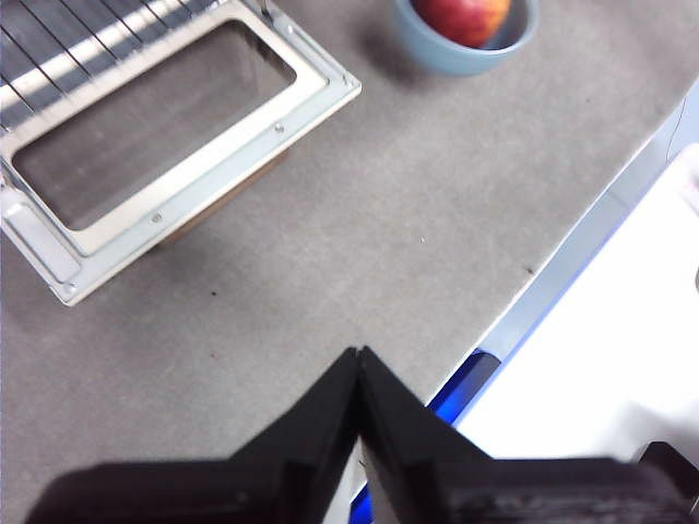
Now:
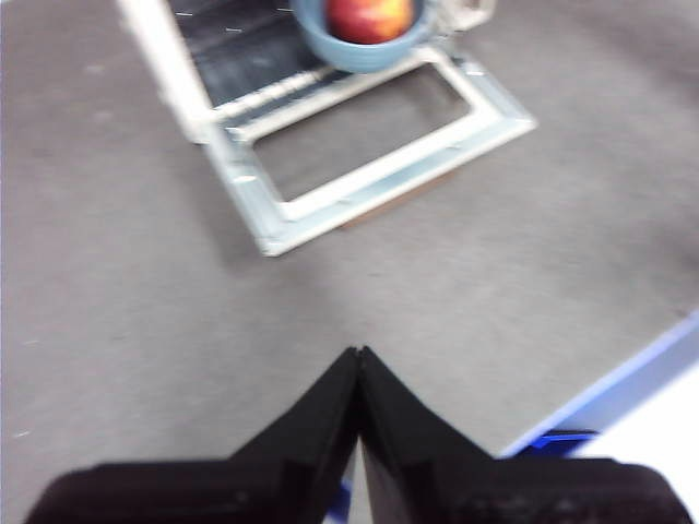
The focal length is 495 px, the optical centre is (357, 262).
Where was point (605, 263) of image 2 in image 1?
[454, 231]
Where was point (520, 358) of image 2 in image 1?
[385, 353]
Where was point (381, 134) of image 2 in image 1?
[190, 117]
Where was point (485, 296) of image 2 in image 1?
[340, 292]
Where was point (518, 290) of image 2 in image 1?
[372, 279]
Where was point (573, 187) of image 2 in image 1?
[412, 151]
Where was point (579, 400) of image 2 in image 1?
[448, 382]
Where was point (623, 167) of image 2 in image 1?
[458, 121]
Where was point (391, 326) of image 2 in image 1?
[242, 351]
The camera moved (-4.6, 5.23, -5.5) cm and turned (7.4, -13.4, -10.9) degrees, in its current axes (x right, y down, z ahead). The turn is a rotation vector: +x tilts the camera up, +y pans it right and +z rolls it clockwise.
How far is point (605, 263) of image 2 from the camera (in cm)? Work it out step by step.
In image 1: (454, 231)
Lens distortion: small
Corrected for the turn = (454, 231) rotated by (-7.4, 13.4, 10.9) degrees = (581, 327)
Parallax in y = 327 − 263 = 64 px
Pixels from centre = 327 − 262 = 65 px
Depth = (focal length × move down − pixels from centre × move ahead) / parallax = (495 × 5.23 − 65 × (-5.5)) / 64 = (2588.85 − (-357.5)) / 64 = 2946.35 / 64 = 46.0 cm
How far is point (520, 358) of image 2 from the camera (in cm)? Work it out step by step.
In image 1: (385, 353)
Lens distortion: small
Corrected for the turn = (385, 353) rotated by (-7.4, 13.4, 10.9) degrees = (482, 441)
Parallax in y = 441 − 358 = 83 px
Pixels from centre = 441 − 262 = 179 px
Depth = (focal length × move down − pixels from centre × move ahead) / parallax = (495 × 5.23 − 179 × (-5.5)) / 83 = (2588.85 − (-984.5)) / 83 = 3573.35 / 83 = 43.1 cm
